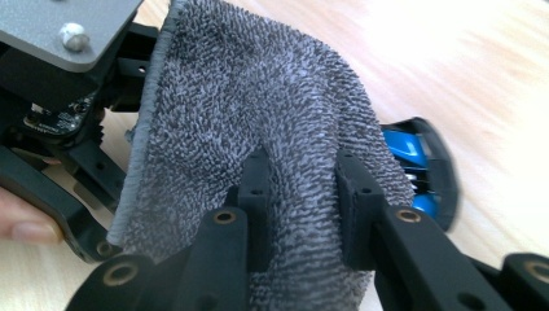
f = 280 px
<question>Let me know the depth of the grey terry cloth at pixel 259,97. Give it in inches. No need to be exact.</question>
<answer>4 in from the camera.</answer>
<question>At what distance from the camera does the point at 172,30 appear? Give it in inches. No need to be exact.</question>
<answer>Approximately 4 in.</answer>
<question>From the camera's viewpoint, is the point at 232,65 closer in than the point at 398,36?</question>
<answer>Yes</answer>
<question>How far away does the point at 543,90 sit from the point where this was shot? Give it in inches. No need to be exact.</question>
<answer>Maybe 8 in.</answer>
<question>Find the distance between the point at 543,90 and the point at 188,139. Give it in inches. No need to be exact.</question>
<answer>10 in</answer>
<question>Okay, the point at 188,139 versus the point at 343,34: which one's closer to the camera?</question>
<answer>The point at 188,139, I think.</answer>
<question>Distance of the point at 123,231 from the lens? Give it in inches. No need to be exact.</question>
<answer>I'd estimate 3 in.</answer>
